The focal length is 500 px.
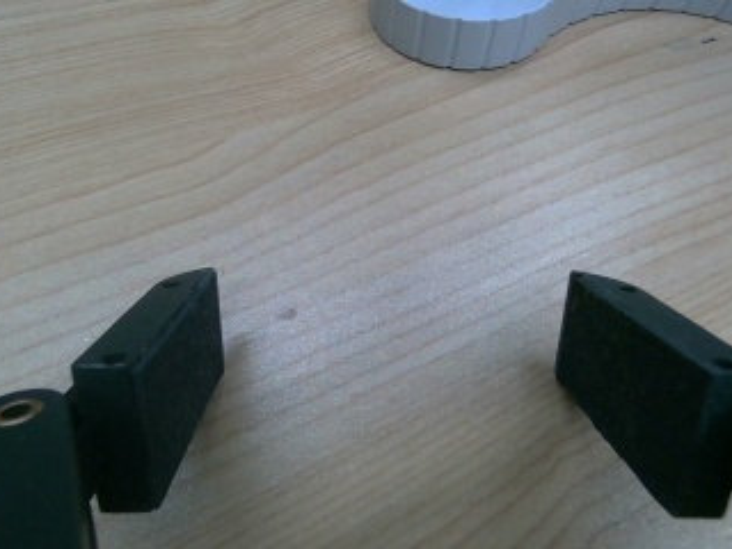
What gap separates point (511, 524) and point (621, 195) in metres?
0.090

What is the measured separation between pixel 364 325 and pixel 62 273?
7.3 cm

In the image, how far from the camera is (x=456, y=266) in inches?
4.74

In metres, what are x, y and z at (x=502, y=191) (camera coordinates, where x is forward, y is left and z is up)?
(0.133, -0.036, 0.022)

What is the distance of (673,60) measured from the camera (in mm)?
166

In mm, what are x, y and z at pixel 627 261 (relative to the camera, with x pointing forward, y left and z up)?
(124, -64, 3)

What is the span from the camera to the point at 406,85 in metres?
0.153

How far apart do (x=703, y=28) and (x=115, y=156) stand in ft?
0.649

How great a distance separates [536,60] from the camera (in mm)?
161

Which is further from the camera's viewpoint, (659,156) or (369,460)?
(659,156)

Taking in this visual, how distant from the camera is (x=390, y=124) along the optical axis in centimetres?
14.4

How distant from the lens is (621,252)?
12.5 cm

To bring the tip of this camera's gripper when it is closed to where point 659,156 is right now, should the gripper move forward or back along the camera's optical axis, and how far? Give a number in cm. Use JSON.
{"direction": "forward", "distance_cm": 2.8}

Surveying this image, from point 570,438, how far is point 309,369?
0.054 meters

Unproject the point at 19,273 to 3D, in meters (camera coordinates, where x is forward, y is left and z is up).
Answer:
(0.114, 0.083, 0.000)

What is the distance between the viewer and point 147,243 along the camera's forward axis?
122 millimetres

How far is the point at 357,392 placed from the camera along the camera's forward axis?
0.102 metres

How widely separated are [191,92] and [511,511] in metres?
0.140

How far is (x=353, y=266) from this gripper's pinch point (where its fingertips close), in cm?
1.4

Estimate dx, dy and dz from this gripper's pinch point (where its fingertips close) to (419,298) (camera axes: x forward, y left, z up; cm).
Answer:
(0.2, -0.8, 0.2)

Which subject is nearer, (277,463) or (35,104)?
(277,463)

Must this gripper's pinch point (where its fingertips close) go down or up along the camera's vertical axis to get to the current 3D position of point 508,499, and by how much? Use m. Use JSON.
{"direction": "down", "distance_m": 0.034}

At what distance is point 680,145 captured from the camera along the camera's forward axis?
145 mm
